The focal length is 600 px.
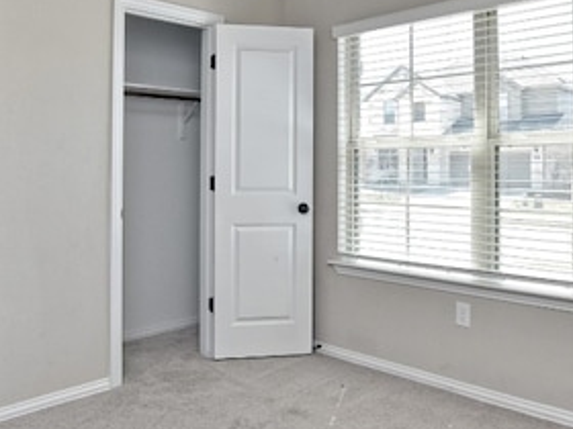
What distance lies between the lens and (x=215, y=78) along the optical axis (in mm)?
3776

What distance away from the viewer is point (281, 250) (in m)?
3.99

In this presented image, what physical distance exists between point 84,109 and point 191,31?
1593 millimetres

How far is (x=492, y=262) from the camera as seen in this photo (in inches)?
129

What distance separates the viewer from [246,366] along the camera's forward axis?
382 cm

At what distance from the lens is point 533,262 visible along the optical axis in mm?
3099

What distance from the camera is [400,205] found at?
365 centimetres

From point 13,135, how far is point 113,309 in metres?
1.12

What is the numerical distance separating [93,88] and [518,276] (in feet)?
8.17

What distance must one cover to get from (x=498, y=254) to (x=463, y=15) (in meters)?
1.31

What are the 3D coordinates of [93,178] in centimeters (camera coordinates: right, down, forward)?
(-108, -21, 334)

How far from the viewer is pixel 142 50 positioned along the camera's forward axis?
4.30m

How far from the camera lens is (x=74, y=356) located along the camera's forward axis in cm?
334

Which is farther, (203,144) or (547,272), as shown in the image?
(203,144)

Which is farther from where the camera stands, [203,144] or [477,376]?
[203,144]

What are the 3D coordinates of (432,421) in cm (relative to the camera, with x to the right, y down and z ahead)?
(71, 99, 307)

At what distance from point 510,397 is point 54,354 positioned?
2.38 metres

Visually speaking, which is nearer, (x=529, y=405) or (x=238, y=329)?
(x=529, y=405)

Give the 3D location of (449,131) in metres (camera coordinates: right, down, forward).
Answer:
(0.92, -0.48, 3.39)

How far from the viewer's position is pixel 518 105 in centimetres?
309

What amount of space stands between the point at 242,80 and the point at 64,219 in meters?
1.40
